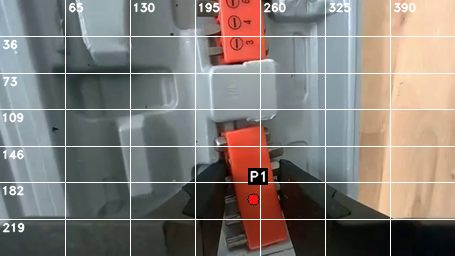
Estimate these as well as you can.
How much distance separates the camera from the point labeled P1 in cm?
~9.1 cm.
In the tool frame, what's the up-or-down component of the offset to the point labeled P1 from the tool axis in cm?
Down by 0.2 cm.
